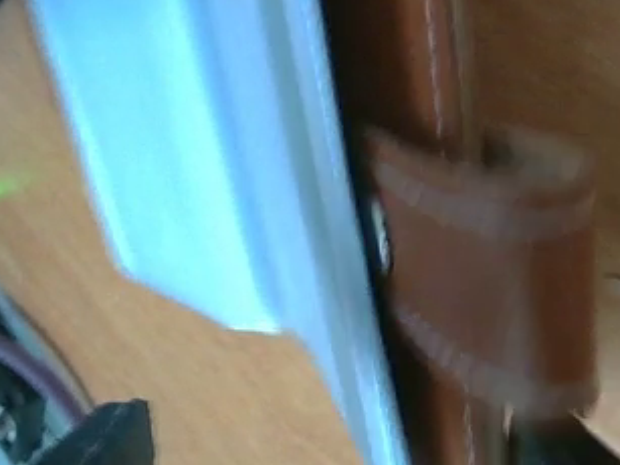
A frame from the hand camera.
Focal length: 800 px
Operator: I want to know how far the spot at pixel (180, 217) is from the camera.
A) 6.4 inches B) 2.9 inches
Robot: A) 6.4 inches
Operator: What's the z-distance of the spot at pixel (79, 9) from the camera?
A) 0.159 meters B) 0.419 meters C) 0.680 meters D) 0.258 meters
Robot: A) 0.159 meters
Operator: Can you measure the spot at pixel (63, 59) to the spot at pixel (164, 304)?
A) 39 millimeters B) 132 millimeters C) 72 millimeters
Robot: C) 72 millimeters
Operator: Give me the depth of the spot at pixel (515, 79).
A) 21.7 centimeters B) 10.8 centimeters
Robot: B) 10.8 centimeters
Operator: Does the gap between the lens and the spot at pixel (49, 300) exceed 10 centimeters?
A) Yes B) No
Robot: A) Yes
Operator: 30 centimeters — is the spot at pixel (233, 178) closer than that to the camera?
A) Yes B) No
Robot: A) Yes
